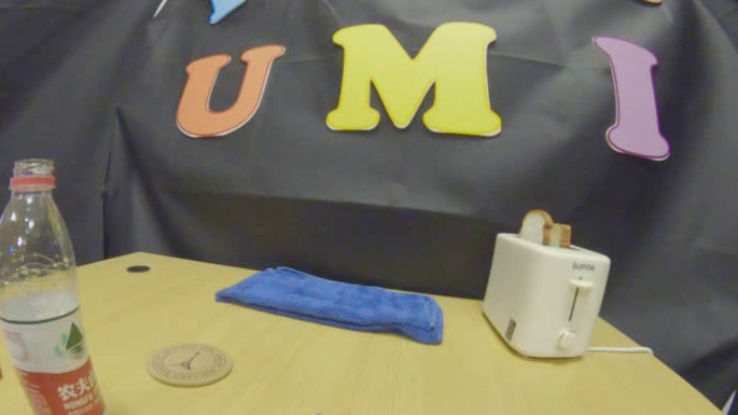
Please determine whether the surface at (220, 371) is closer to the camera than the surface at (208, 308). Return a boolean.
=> true
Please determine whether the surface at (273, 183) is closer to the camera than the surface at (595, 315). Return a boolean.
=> false
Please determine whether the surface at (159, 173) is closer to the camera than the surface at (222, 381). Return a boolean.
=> false
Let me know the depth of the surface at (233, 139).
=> 77.0 centimeters.
